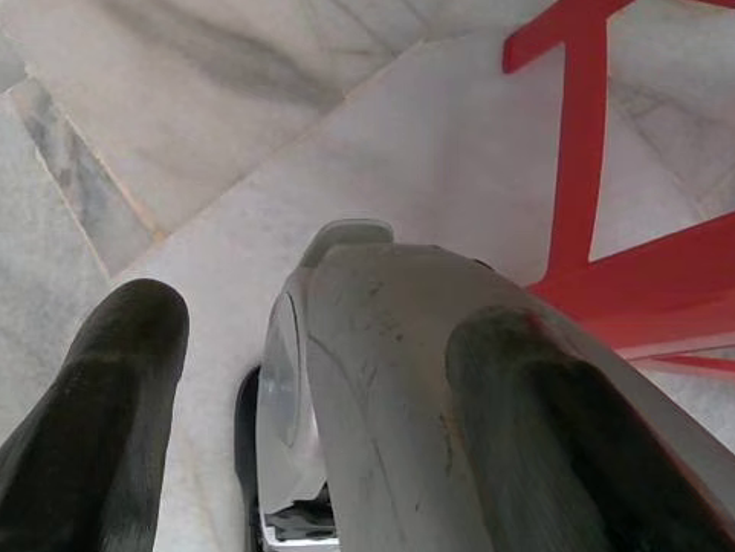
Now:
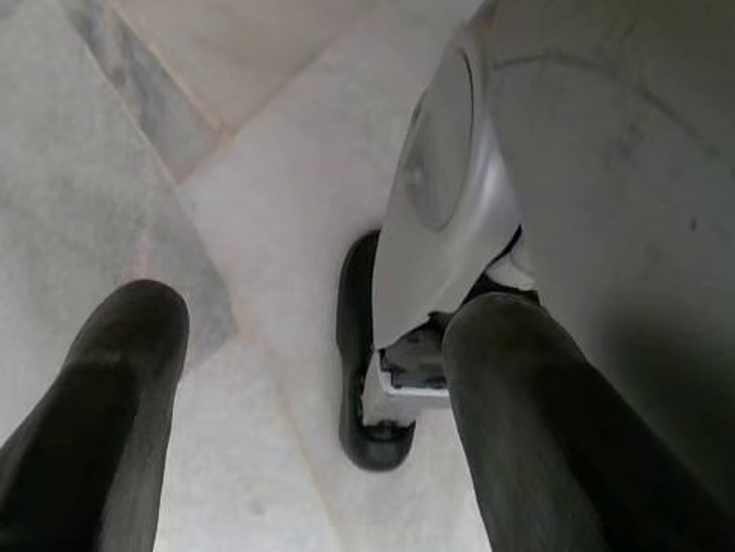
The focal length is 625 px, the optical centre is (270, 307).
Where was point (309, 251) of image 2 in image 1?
[230, 346]
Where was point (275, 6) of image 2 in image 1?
[212, 131]
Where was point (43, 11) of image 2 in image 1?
[0, 114]
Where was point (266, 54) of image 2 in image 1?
[201, 169]
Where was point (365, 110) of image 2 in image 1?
[286, 224]
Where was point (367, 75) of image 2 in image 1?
[289, 195]
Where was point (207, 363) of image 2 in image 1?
hidden
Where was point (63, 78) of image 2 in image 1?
[11, 174]
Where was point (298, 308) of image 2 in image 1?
[217, 398]
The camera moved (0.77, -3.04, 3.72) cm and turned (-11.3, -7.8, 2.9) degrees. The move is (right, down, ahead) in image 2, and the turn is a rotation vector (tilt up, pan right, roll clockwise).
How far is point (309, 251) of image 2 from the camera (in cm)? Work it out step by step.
In image 1: (230, 346)
Lens distortion: small
Without the rotation = (230, 346) rotated by (11.3, 7.8, -2.9) degrees = (314, 222)
Shift in y = 222 - 251 = -29 px
Pixels from centre = 222 - 307 = -85 px
Depth = (focal length * move down - pixels from centre * move ahead) / shift = (625 * (-3.04) - (-85) * 3.72) / (-29) = (-1900 - (-316.2)) / (-29) = -1583.8 / (-29) = 54.6 cm
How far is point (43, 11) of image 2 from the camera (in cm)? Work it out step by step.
In image 1: (0, 114)
Lens distortion: small
Without the rotation = (0, 114) rotated by (11.3, 7.8, -2.9) degrees = (66, -5)
Shift in x = 66 - 43 = 23 px
Pixels from centre = 66 - 270 = -204 px
Depth = (focal length * move right - pixels from centre * move ahead) / shift = (625 * 0.77 - (-204) * 3.72) / 23 = (481.25 - (-758.88)) / 23 = 1240.13 / 23 = 53.9 cm
